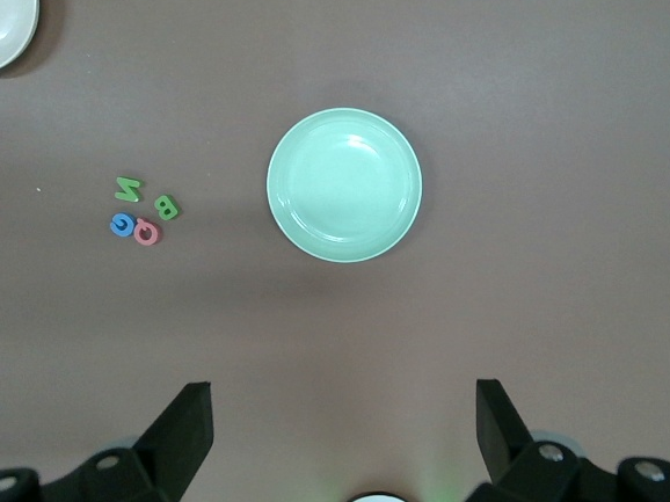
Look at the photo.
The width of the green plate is 0.198 m.
